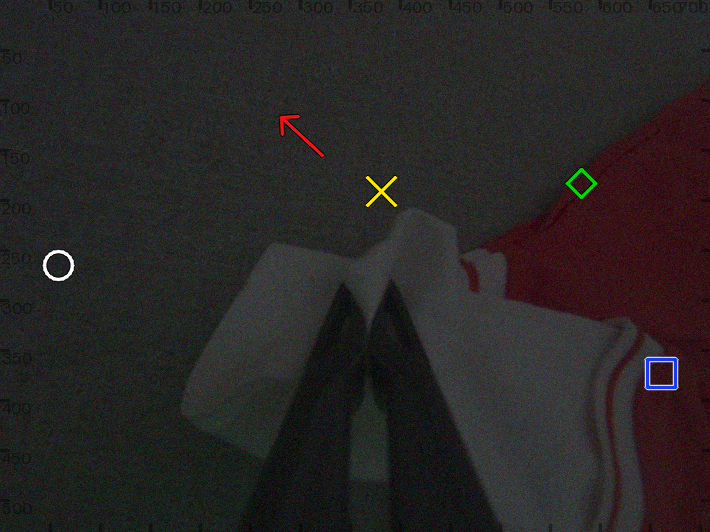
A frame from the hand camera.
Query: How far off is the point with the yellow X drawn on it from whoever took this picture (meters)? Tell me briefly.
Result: Roughly 0.134 metres from the viewpoint.
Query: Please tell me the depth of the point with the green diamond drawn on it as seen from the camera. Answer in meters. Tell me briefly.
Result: That's 0.150 metres.
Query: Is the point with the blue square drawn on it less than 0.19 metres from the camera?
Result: yes
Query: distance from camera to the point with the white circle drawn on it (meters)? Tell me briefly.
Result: Around 0.105 metres.
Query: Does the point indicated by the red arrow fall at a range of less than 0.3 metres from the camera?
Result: yes
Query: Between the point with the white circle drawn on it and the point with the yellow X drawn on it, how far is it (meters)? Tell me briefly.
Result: Roughly 0.094 metres.
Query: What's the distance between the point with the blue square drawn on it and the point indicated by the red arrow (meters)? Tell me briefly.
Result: Approximately 0.144 metres.
